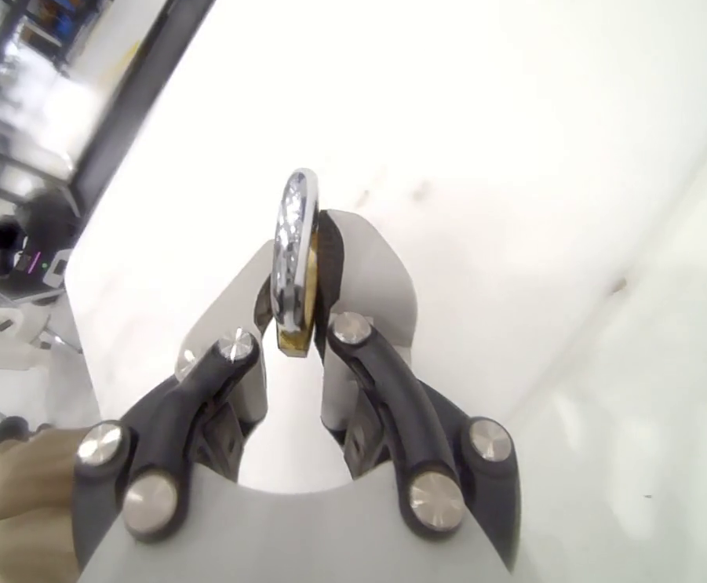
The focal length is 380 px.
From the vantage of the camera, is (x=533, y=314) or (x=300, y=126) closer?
(x=533, y=314)

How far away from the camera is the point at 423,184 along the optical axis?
0.533ft

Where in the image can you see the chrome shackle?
[298,211]

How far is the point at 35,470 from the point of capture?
0.539m

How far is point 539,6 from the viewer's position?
0.150 meters

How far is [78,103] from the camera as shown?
241.2 centimetres

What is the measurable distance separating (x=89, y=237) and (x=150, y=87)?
852 mm

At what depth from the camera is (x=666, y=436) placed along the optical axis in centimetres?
10.7

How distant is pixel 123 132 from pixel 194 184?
0.967 metres

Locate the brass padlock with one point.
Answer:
(294,289)

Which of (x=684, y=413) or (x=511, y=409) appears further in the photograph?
(x=511, y=409)

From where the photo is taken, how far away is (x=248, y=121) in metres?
0.252

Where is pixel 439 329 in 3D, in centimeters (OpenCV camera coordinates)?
(3.1, 1.4, 14.5)

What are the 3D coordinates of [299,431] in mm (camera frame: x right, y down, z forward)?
(-24, 59, 166)

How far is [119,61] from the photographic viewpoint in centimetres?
229.1

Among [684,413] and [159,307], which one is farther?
[159,307]

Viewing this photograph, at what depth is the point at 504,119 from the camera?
0.149 m

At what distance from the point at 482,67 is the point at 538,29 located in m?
0.025

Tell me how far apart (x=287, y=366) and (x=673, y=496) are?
135 millimetres
